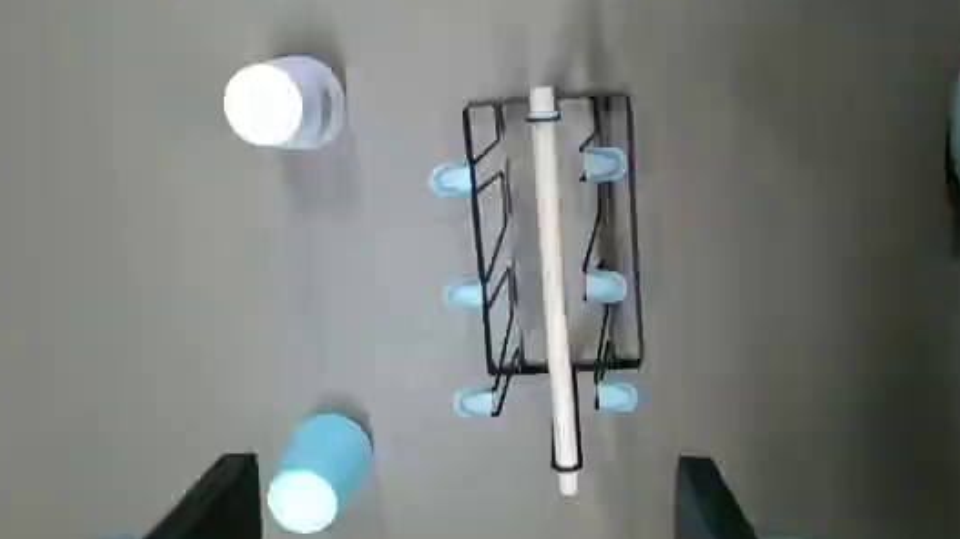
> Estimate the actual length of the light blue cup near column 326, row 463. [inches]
I'd put the light blue cup near column 326, row 463 at 3.9 in.
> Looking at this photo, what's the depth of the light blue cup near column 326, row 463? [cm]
Approximately 56.5 cm.
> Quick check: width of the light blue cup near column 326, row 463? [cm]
6.5 cm
